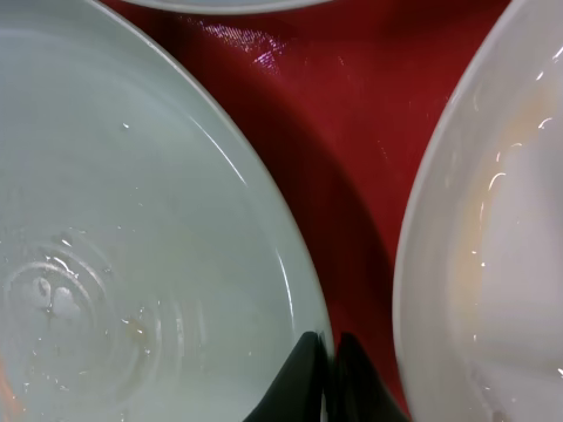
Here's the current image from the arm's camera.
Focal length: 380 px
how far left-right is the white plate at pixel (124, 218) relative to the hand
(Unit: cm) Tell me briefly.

Maybe 6 cm to the left.

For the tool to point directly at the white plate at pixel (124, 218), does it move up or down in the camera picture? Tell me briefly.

Up, toward the white plate at pixel (124, 218).

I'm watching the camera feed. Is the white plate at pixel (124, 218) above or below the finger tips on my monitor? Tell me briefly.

The white plate at pixel (124, 218) appears above the finger tips in the image.

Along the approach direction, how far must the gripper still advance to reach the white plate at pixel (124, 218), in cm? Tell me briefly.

The white plate at pixel (124, 218) is 2 cm ahead.

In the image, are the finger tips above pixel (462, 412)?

Yes.

